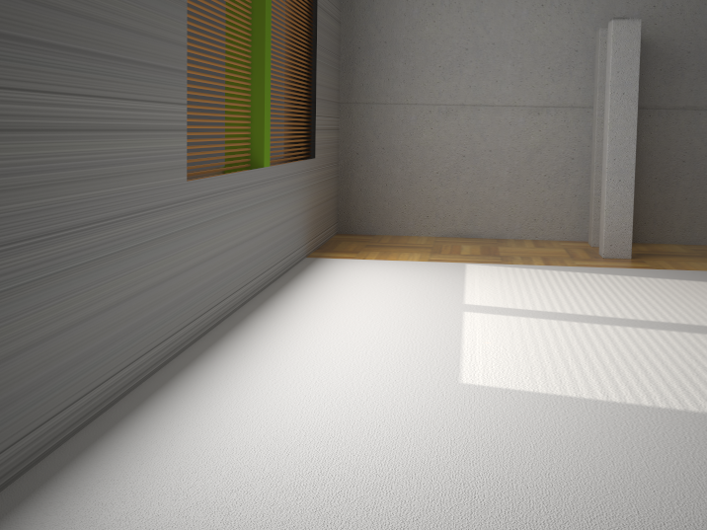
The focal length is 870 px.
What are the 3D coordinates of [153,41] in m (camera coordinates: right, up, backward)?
(-0.69, 0.77, -2.99)

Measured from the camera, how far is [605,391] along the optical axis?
3.01 meters

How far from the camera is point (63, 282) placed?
2441 millimetres

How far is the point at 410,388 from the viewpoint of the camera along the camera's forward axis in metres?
3.03

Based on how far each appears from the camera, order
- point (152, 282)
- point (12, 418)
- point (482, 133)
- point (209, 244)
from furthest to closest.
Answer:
1. point (482, 133)
2. point (209, 244)
3. point (152, 282)
4. point (12, 418)

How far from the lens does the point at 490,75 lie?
6.95 metres

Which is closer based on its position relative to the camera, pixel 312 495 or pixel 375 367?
pixel 312 495

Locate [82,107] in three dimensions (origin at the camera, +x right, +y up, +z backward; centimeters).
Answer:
(-77, 45, -249)

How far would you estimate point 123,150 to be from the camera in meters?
2.80

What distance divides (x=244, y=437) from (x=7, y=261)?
2.72ft

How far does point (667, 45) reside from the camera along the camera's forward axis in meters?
6.73

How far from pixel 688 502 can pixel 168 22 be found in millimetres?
2300

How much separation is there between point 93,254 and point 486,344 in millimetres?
1701

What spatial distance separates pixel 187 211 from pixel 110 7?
3.27ft

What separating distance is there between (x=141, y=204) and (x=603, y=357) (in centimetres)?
186

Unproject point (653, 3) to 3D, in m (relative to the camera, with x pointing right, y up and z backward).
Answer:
(2.38, 2.07, -6.69)

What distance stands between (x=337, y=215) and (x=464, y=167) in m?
1.13

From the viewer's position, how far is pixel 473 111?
701cm

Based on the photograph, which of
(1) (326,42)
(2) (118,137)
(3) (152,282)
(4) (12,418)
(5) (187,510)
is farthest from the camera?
(1) (326,42)

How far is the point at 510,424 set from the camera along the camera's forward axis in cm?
267

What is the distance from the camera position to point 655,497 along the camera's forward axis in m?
2.15

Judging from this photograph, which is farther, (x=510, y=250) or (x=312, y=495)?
(x=510, y=250)

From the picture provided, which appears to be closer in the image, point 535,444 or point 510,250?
point 535,444
